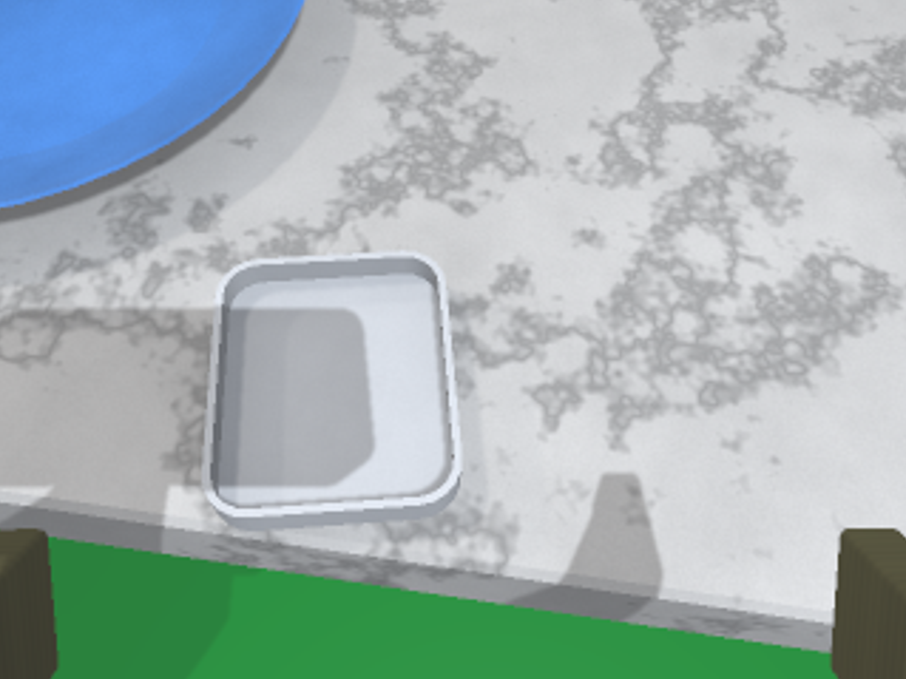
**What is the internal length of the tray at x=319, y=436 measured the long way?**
6.1 centimeters

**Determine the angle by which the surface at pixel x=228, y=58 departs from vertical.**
64°

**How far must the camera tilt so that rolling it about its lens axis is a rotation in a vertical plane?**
62°

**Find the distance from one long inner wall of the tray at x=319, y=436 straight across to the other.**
5.2 centimeters

